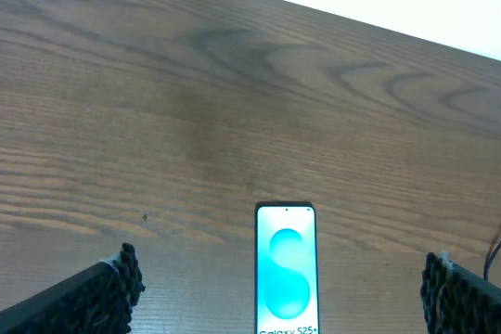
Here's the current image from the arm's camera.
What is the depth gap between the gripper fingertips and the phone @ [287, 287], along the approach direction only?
Around 18.1 cm to go.
